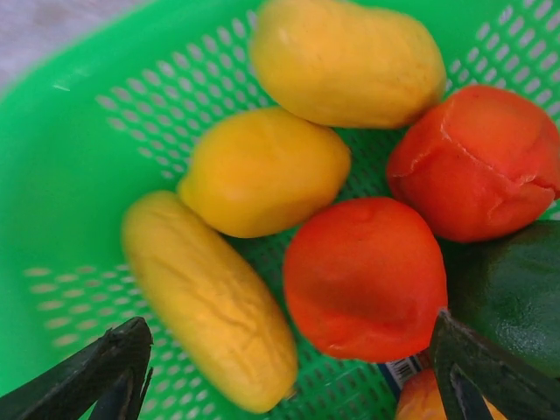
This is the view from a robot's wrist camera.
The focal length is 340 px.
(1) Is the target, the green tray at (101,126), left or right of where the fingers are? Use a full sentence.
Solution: To line up with the green tray, the gripper must shift left.
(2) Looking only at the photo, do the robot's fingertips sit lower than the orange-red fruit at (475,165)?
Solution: Yes.
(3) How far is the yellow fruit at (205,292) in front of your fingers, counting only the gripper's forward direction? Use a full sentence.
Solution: Projected onto the approach axis, the distance from the fingertips to the yellow fruit at (205,292) comes to 2 inches.
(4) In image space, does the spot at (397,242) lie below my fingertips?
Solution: No.
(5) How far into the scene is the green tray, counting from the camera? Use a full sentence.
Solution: The range from the camera to the green tray is 6 inches.
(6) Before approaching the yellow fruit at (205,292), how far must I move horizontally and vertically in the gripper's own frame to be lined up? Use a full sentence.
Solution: The alignment correction needed for the yellow fruit at (205,292) in the gripper's frame is 1 inch to the left and 1 inch down.
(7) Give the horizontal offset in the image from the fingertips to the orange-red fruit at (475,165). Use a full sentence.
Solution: Measured left/right from the fingertips, the orange-red fruit at (475,165) sits 3 inches to the right.
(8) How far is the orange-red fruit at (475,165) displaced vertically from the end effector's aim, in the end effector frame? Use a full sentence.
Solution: Looking through the wrist camera, the vertical separation between the gripper's forward line and the orange-red fruit at (475,165) is 1 inch up.
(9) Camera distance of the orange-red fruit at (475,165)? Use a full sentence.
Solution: Measured from the camera, the orange-red fruit at (475,165) is 6 inches away.
